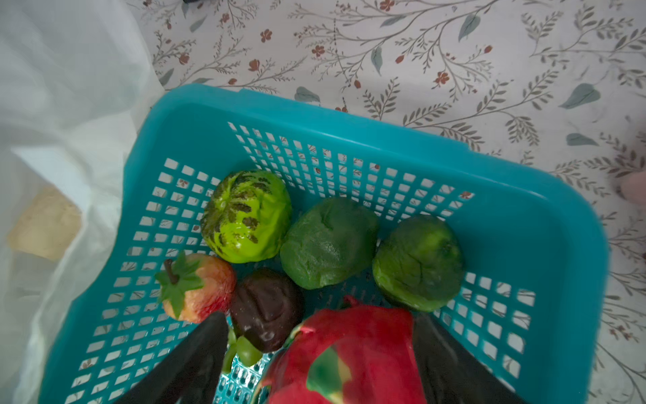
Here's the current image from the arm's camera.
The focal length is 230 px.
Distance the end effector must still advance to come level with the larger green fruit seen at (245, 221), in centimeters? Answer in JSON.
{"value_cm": 7.8}
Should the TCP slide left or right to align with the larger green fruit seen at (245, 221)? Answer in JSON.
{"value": "left"}
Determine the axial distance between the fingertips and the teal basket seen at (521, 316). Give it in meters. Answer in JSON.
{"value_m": 0.017}
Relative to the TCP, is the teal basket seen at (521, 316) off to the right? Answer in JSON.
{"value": true}
